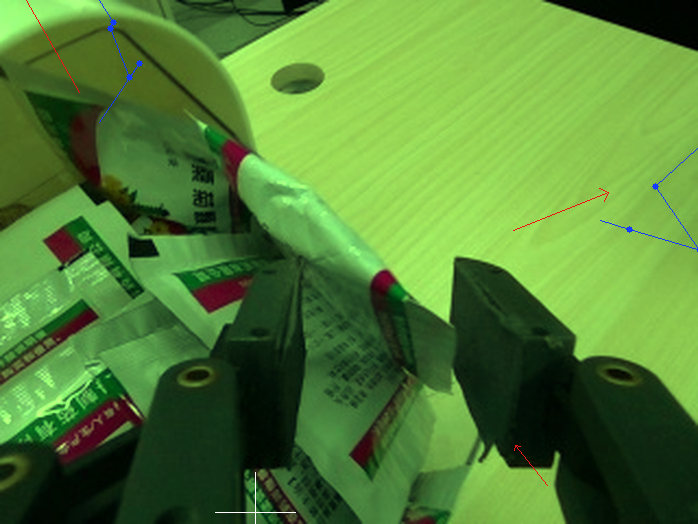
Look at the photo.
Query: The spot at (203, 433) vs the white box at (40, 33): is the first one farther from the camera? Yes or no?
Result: No.
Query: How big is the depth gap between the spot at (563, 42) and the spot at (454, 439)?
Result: About 20.2 cm.
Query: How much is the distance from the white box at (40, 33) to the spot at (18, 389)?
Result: About 7.9 cm.
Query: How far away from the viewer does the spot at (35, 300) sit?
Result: About 12.7 cm.
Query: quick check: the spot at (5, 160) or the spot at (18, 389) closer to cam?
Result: The spot at (18, 389).
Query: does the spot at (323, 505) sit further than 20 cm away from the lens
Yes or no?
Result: No.
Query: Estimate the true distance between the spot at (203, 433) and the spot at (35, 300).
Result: About 9.9 cm.
